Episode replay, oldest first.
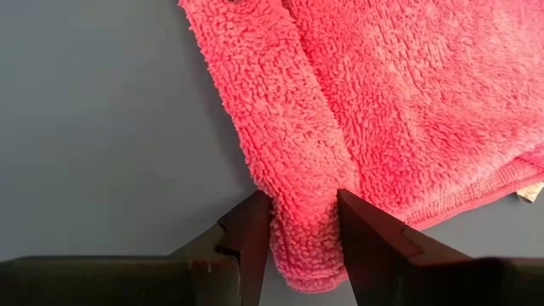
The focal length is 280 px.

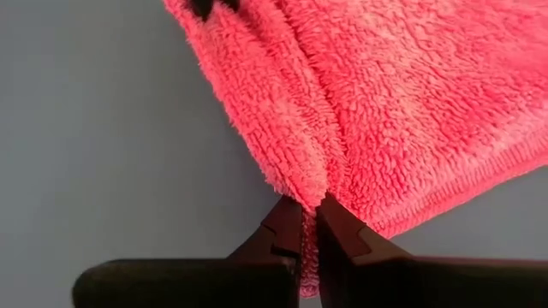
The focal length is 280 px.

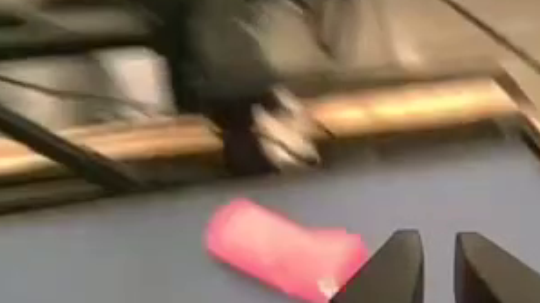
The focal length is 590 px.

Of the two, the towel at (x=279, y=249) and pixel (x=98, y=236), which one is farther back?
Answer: Pixel (x=98, y=236) lies farther out.
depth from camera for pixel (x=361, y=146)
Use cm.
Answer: That's 84.3 centimetres.
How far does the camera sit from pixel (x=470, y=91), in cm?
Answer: Approximately 88.3 centimetres.
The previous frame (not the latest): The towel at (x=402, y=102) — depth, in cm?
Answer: 11.8 centimetres or so.
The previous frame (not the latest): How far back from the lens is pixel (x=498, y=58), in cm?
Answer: Maybe 12.1 centimetres.
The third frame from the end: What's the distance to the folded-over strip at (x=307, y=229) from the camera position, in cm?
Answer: Roughly 9.9 centimetres from the viewpoint.
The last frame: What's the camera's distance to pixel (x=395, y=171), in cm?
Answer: The camera is 78.8 centimetres from pixel (x=395, y=171).
